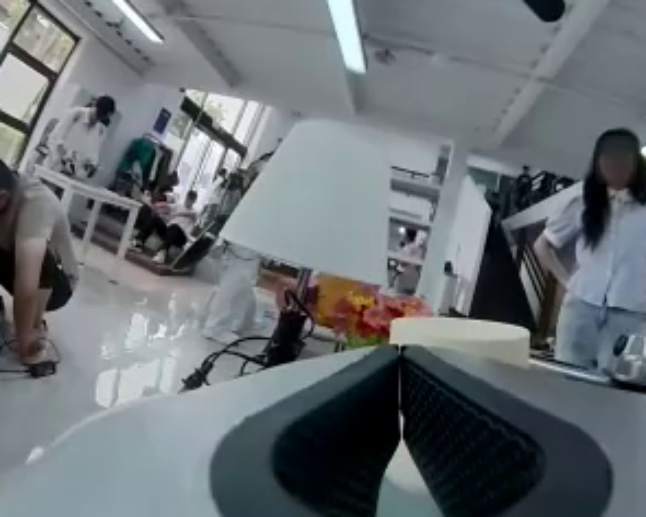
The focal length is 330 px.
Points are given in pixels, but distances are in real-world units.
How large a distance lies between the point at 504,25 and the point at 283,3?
6.487 feet

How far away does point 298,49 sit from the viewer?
10.465 feet

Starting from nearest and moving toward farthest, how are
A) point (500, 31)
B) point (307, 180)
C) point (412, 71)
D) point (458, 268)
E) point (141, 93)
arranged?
point (307, 180) → point (500, 31) → point (412, 71) → point (141, 93) → point (458, 268)

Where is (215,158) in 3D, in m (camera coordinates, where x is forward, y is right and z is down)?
(6.018, -2.055, -1.793)

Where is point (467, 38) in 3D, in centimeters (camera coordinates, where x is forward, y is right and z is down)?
(214.7, 115.1, -180.9)

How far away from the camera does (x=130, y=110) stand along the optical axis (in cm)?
483.3

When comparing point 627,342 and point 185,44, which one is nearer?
point 627,342

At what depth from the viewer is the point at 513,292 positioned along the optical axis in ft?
17.507

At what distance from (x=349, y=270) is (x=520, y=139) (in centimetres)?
422.4

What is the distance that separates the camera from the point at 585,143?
293.5 cm

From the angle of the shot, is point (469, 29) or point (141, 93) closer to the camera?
point (469, 29)

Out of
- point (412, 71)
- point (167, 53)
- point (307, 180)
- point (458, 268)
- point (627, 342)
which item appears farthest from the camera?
point (458, 268)

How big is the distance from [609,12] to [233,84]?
15.037 feet

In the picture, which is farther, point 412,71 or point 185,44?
point 185,44

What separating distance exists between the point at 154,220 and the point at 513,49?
470.9 centimetres

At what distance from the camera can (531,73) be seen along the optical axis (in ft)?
7.230

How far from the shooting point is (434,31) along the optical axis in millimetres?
2227

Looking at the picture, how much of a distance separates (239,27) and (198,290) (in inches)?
116.19

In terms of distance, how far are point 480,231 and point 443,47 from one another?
3769mm

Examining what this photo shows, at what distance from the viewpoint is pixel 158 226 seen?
4.475 m

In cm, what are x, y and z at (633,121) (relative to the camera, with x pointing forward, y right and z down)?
(217.7, 306.7, -124.8)

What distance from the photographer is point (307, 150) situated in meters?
0.355

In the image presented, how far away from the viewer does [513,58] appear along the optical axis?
2.163m
